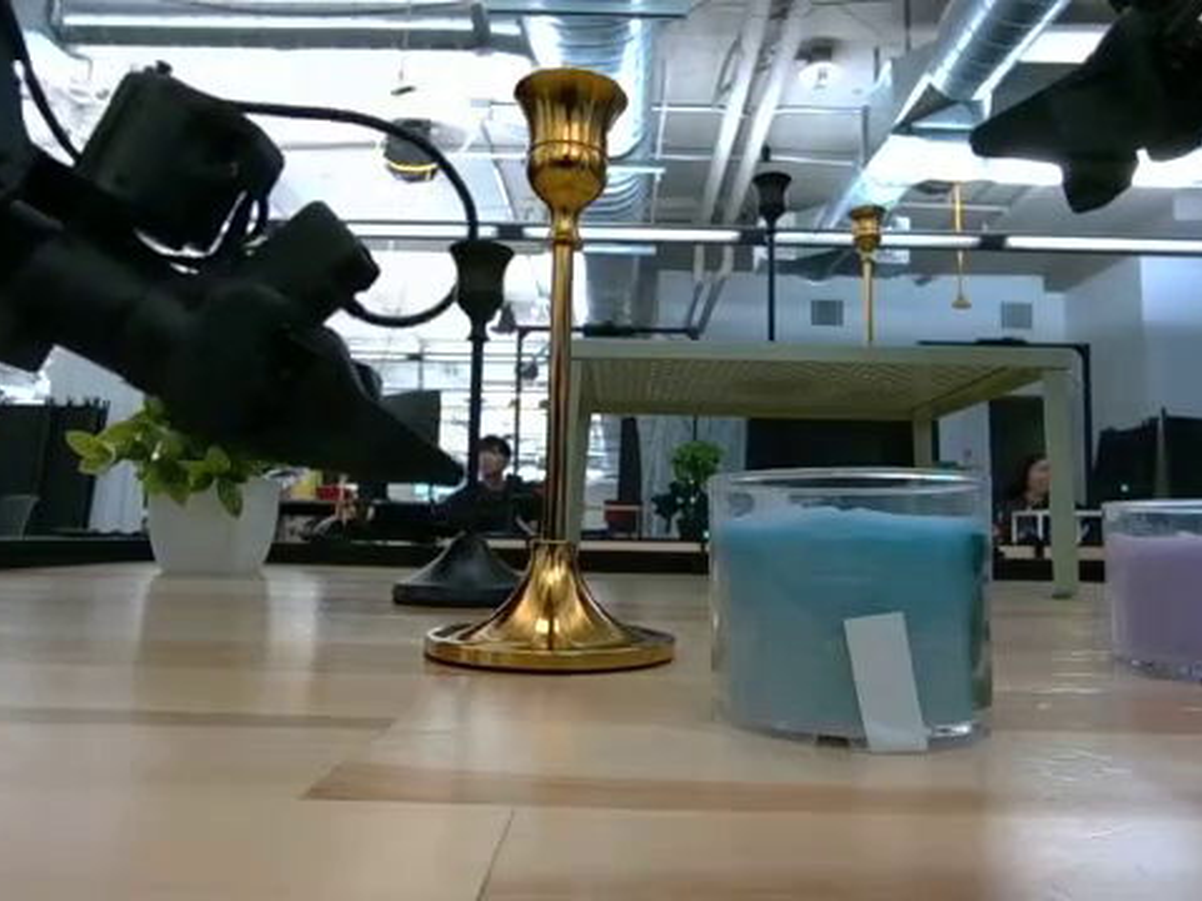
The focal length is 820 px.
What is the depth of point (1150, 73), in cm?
35.6
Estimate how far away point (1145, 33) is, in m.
0.357
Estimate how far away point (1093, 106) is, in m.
0.380
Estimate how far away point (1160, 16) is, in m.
0.395
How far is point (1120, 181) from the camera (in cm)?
44.1
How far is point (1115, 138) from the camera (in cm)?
37.4
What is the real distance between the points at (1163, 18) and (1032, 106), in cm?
8.0
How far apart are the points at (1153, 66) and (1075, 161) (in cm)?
5.3
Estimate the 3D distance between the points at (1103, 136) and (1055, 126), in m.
0.021
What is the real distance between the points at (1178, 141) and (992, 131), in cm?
9.1
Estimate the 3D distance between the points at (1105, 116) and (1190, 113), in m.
0.034
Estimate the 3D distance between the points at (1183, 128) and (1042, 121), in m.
0.070
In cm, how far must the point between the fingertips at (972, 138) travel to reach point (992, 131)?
1.0
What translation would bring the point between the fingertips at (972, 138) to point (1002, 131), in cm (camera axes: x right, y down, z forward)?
1.0, 0.0, -0.9
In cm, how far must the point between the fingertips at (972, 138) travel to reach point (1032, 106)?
2.8
